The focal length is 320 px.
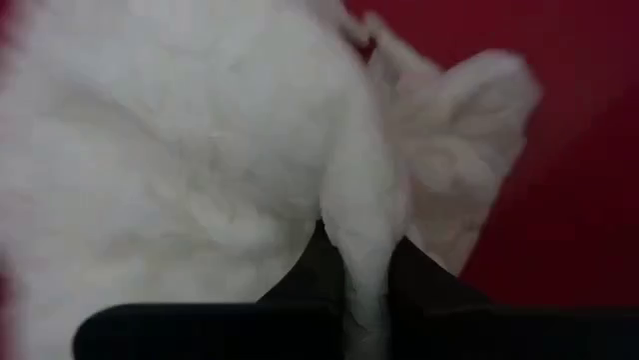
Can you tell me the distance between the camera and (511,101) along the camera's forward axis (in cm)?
15.1

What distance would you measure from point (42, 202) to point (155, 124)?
0.182 feet

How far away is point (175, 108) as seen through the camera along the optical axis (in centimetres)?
12.0

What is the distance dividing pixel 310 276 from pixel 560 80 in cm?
16.0

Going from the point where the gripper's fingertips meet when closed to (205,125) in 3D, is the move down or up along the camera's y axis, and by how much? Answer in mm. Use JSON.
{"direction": "up", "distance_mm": 39}

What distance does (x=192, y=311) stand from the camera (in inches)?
1.38

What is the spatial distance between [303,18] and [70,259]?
0.125 m

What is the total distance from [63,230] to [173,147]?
0.054 m

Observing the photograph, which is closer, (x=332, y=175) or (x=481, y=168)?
(x=332, y=175)

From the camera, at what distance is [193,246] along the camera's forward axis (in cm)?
11.9

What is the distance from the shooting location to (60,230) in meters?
0.124

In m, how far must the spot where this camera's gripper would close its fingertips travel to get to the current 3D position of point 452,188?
0.056

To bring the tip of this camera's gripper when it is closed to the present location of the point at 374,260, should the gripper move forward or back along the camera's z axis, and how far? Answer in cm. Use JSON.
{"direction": "back", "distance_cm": 2.5}

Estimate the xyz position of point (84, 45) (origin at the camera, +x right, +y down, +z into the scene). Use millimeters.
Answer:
(-96, -55, 130)

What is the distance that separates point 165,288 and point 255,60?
8.8 cm

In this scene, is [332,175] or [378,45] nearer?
[332,175]

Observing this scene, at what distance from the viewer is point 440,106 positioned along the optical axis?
14.3cm

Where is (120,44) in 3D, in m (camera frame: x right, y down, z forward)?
(-0.078, -0.053, 0.125)

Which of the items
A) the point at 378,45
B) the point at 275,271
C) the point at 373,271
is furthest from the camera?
the point at 378,45

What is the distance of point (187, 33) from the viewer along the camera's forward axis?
11.6cm

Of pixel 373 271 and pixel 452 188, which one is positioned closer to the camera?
pixel 373 271

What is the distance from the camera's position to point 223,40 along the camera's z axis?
0.113 meters

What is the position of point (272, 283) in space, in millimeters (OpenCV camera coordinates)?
(-17, 36, 116)

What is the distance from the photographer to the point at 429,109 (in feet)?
0.471

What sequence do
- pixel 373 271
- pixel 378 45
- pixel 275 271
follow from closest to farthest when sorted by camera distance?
pixel 373 271 < pixel 275 271 < pixel 378 45

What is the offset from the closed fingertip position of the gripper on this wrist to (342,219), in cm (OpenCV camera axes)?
(-0.4, -0.8, -2.1)

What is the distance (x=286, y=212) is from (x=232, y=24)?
6.8 centimetres
